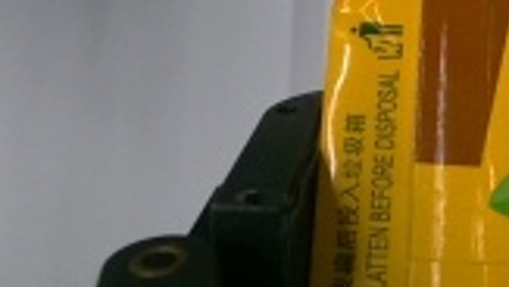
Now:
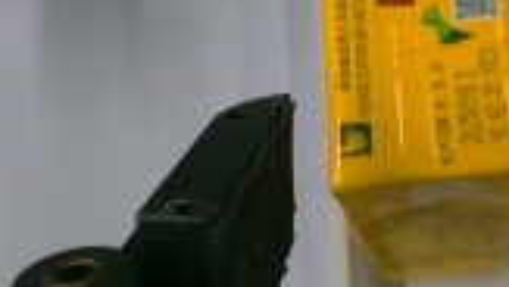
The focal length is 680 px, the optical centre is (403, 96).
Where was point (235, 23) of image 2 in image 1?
[228, 4]
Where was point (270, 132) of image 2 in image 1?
on the gripper
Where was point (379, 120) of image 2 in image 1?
out of view
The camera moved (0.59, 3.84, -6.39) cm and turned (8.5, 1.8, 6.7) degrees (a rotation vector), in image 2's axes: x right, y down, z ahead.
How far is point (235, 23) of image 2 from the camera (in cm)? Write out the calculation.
In image 1: (228, 4)
Lens distortion: small
With the camera's turn undone = (228, 4) rotated by (-8.5, -1.8, -6.7) degrees = (203, 127)
Shift in y = 127 - 23 = 104 px
Pixels from centre = 127 - 96 = 31 px
Depth = (focal length * move down - pixels from centre * move ahead) / shift = (680 * 3.84 - 31 * (-6.39)) / 104 = (2611.2 - (-198.09)) / 104 = 2809.29 / 104 = 27.0 cm
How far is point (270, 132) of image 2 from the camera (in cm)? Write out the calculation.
In image 1: it moves with the camera, so can't triangulate
Depth ~ 8.8 cm
